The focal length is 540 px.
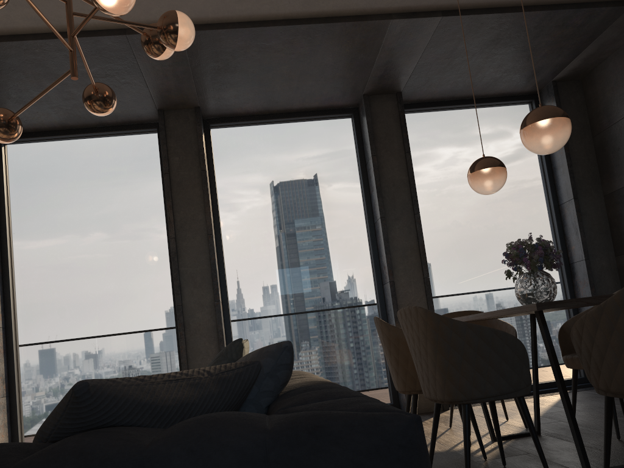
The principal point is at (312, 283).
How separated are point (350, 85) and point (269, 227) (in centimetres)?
150

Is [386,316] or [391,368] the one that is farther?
[386,316]

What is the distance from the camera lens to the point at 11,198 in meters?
4.97

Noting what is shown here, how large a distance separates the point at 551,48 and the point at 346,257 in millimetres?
2558

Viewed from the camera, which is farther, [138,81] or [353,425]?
[138,81]

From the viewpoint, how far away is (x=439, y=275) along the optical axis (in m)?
5.26

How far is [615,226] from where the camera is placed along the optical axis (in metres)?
5.13

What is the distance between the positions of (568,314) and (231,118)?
3834mm

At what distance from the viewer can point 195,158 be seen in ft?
16.1

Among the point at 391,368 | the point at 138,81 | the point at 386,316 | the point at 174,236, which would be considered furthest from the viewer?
the point at 386,316

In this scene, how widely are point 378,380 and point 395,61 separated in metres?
2.85

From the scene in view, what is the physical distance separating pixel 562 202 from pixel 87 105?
4.41 meters

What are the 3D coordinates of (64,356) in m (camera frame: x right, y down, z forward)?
(-2.22, 0.66, 4.83)

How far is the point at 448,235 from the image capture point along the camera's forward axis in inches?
210

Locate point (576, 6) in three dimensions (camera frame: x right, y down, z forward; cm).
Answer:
(203, -212, 412)

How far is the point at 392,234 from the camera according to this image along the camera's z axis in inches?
196

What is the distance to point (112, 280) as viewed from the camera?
4.96 metres

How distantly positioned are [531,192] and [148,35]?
13.3 feet

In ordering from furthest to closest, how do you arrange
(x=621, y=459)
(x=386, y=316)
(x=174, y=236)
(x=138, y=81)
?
1. (x=386, y=316)
2. (x=174, y=236)
3. (x=138, y=81)
4. (x=621, y=459)

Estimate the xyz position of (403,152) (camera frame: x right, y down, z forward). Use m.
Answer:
(0.86, -1.25, 5.10)

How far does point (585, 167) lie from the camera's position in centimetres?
527

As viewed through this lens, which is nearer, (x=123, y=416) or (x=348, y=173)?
(x=123, y=416)

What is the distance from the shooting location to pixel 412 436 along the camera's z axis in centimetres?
92
